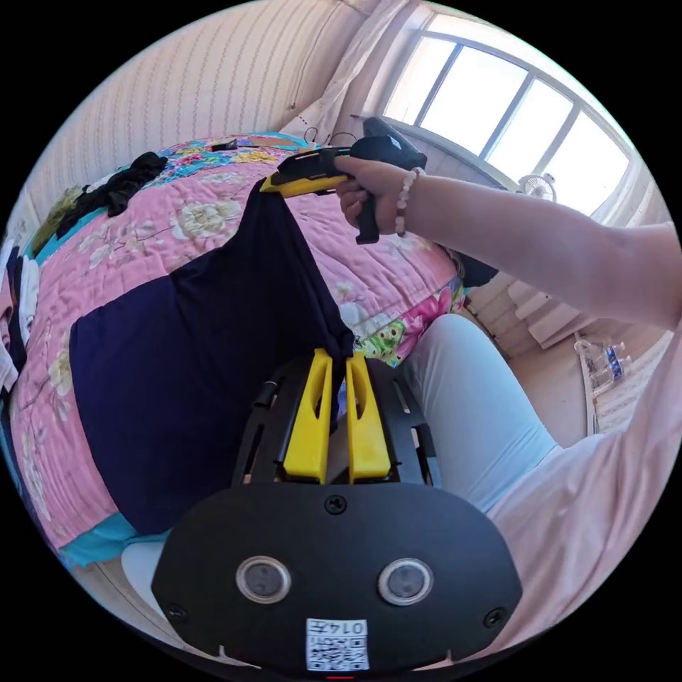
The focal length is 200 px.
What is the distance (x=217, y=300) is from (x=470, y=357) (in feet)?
1.400

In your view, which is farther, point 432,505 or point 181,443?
point 181,443

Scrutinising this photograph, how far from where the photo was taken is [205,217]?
0.345 metres

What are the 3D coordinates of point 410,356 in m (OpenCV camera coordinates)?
(0.149, 0.019, 0.422)

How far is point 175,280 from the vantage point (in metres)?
0.245

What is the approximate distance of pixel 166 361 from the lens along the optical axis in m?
0.192

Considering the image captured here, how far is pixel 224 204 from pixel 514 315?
1.765m

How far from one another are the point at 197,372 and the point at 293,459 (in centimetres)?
21.2

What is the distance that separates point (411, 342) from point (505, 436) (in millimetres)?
259

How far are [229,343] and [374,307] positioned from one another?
24.1 centimetres

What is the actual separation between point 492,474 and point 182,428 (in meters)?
0.374

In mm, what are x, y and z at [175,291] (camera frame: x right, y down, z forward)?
(-262, -88, 238)

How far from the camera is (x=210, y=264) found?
271 mm

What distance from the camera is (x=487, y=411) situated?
0.240 m

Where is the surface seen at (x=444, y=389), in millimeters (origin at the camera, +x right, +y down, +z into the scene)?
(174, 71, 314)

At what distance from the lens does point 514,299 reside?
1.104 m

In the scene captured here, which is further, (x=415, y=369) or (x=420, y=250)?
(x=420, y=250)

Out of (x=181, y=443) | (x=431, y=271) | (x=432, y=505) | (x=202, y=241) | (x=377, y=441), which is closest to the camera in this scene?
(x=432, y=505)

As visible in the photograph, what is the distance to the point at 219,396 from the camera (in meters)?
0.204

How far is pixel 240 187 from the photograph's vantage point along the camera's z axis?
1.395 ft

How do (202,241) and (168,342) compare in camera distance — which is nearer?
(168,342)

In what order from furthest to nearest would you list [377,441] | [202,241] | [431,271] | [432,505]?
1. [431,271]
2. [202,241]
3. [377,441]
4. [432,505]

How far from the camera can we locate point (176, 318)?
220 mm
